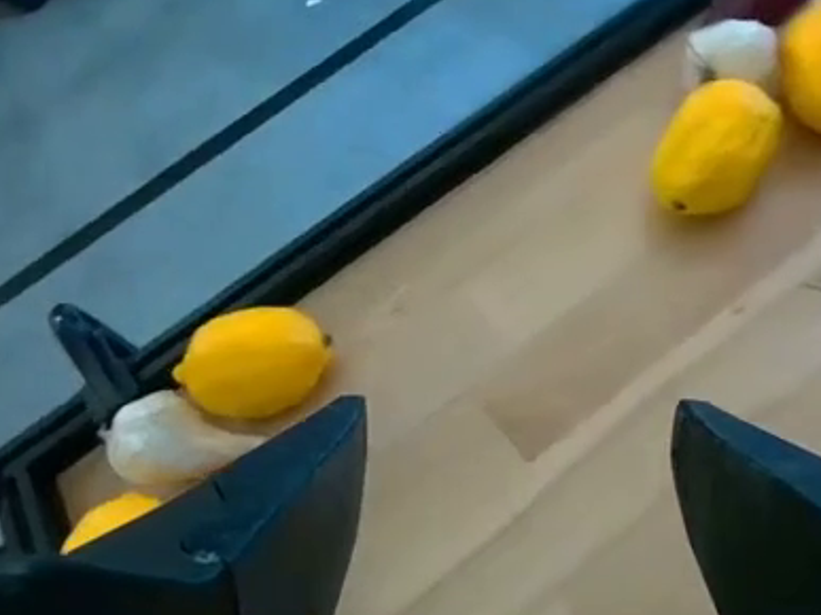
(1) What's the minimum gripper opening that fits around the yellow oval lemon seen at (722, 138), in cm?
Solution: 4.7
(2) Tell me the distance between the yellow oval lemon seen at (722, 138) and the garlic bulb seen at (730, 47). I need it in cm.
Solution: 6.1
